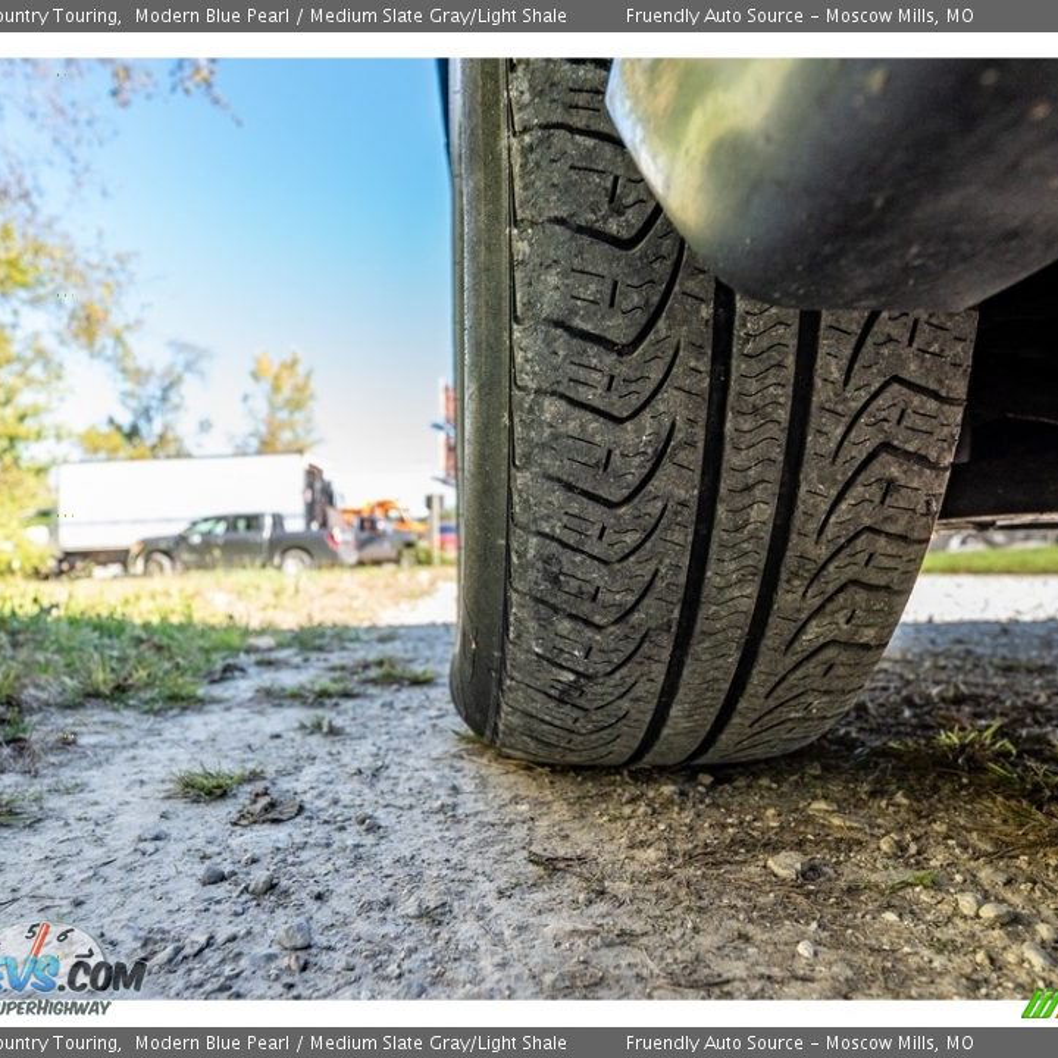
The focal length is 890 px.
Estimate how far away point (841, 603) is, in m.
0.470
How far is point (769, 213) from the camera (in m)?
0.276
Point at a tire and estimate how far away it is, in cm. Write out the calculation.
Location: (663, 460)
Opposite edges: (528, 66), (775, 754)
Apparent size = √((775 - 528)² + (754 - 66)²) = 731 px
Real size ≈ 36.0 cm
Depth = focal length · real size / apparent size = 890 · 36.0 / 731 = 43.8 cm
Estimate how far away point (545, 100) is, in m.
0.394
